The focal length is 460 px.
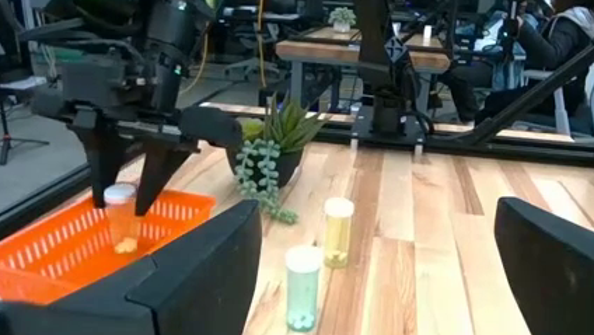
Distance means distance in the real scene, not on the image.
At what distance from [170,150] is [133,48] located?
0.10 metres

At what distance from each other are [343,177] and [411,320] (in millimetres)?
294

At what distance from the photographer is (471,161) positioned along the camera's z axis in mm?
705

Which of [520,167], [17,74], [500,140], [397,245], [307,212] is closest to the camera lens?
[397,245]

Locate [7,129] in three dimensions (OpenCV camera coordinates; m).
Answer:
(-1.882, -0.254, 3.141)

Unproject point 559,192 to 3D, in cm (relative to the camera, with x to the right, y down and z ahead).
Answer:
(36.9, 3.6, 60.4)

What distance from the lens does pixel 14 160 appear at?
2723mm

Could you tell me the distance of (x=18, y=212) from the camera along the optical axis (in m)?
0.50

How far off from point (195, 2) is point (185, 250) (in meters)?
0.39

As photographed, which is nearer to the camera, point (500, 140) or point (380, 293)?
point (380, 293)

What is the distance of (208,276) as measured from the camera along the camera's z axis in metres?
0.08

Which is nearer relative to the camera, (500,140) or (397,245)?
(397,245)

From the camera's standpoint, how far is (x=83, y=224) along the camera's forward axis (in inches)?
17.24

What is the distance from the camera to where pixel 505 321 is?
1.201 feet

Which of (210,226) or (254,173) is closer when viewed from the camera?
(210,226)

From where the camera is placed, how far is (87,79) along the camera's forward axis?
1.258 ft

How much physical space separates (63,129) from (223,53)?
4.794 ft

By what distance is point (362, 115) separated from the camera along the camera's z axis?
83.4 centimetres

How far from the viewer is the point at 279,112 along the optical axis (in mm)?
593

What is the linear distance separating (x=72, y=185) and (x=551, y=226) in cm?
57.7

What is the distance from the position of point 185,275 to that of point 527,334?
36.4 cm

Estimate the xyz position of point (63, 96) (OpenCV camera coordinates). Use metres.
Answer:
(-0.195, -0.061, 0.399)

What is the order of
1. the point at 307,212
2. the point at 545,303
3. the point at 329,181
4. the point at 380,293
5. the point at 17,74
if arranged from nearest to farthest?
the point at 545,303
the point at 380,293
the point at 307,212
the point at 329,181
the point at 17,74
